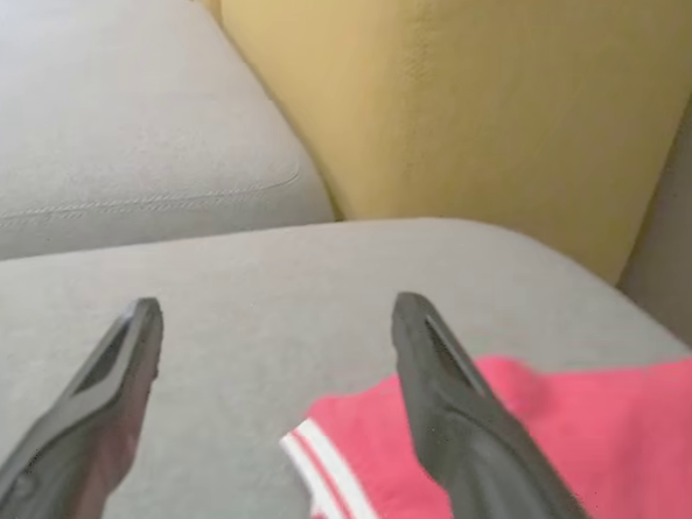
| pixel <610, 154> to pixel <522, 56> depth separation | 8.3 cm. |
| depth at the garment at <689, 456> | 19.6 cm. |
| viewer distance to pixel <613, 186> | 59.6 cm. |
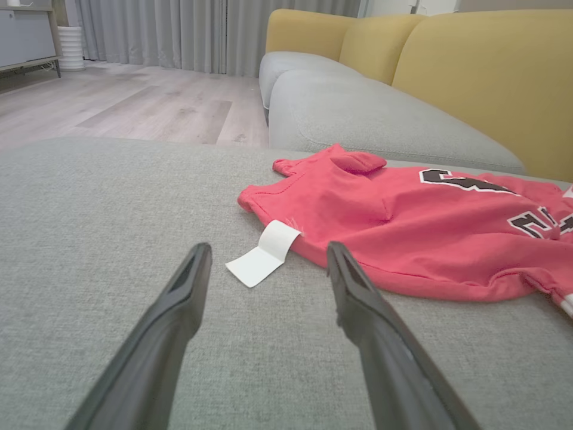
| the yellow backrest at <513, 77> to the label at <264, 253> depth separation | 61.2 cm. |
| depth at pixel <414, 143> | 64.3 cm. |
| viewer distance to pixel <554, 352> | 17.8 cm. |
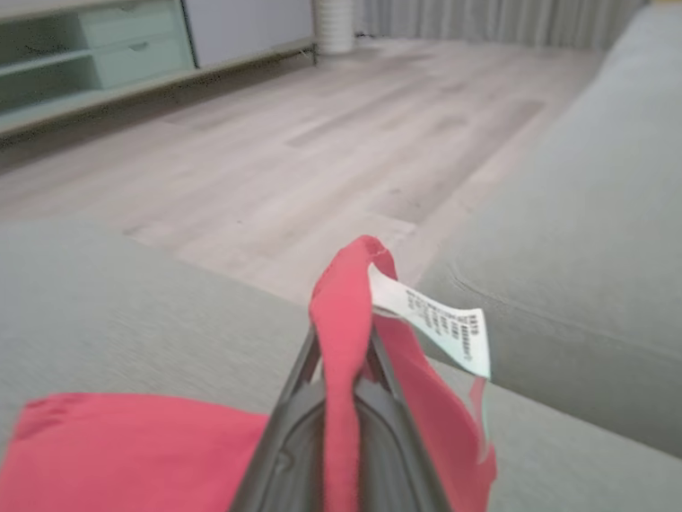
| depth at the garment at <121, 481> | 17.6 cm. |
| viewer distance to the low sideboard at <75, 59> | 177.0 cm. |
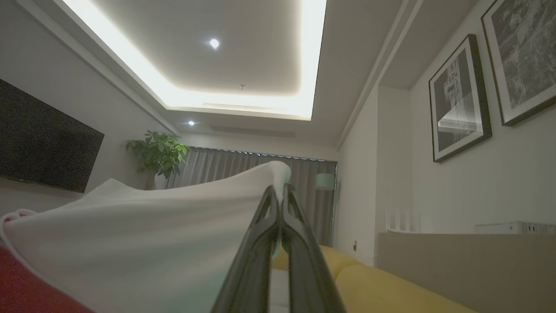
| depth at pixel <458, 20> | 121.5 cm. |
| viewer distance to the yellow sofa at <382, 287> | 72.5 cm. |
